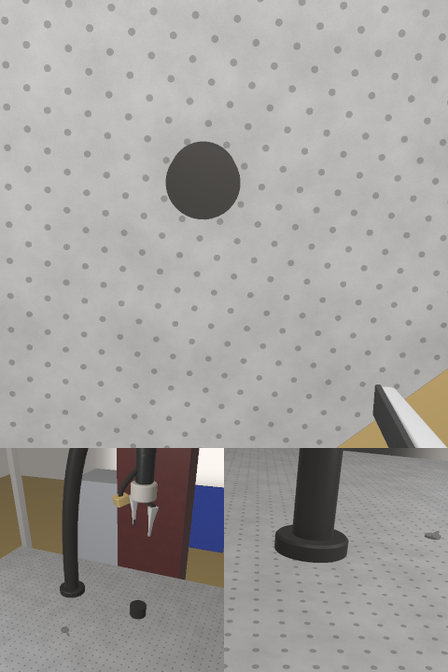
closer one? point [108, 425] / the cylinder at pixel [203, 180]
the cylinder at pixel [203, 180]
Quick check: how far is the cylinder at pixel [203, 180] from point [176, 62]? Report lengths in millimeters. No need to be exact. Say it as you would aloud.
ninety-one millimetres
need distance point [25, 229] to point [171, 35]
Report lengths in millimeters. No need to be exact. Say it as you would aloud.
one hundred eighty-six millimetres
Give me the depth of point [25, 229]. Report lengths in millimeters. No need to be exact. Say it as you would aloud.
three hundred eighty-two millimetres
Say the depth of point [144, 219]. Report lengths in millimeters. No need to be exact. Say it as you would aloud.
three hundred eighty-four millimetres
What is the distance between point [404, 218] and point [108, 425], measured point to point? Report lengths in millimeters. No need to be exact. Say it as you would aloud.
three hundred six millimetres
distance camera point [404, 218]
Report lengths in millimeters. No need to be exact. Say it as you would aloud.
three hundred ninety-two millimetres
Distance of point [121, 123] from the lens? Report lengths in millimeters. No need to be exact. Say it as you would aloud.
three hundred sixty-six millimetres
